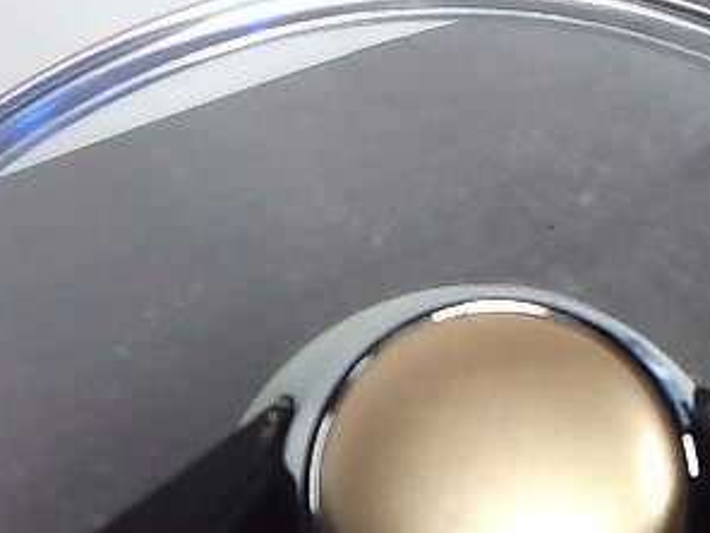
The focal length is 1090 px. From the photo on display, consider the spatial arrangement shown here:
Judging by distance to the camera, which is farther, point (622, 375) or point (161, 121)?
point (161, 121)

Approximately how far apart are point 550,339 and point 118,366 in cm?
49.5

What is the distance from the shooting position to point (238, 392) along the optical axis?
22.80 inches

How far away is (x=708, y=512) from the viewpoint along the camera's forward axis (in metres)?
0.115

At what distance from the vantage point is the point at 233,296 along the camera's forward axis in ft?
2.062

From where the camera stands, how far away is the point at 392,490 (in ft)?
0.365

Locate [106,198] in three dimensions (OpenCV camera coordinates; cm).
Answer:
(-14.5, -4.1, 66.6)

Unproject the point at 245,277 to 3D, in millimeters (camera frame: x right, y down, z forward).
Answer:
(-62, 6, 638)

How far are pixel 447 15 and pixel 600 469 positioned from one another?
13.0cm

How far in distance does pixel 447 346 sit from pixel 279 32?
11.1 centimetres

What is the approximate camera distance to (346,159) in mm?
688

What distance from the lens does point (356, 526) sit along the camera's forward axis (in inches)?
4.35

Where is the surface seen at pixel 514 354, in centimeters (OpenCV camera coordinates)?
(1.7, 1.0, 11.7)

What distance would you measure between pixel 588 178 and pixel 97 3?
0.383 m

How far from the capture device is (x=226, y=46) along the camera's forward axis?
210 mm

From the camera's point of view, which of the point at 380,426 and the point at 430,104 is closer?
the point at 380,426

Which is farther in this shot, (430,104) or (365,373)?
(430,104)

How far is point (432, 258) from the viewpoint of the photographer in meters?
0.636

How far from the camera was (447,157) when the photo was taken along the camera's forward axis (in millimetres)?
679

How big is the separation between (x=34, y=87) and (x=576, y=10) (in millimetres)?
103

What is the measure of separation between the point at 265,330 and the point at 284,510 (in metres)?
0.494
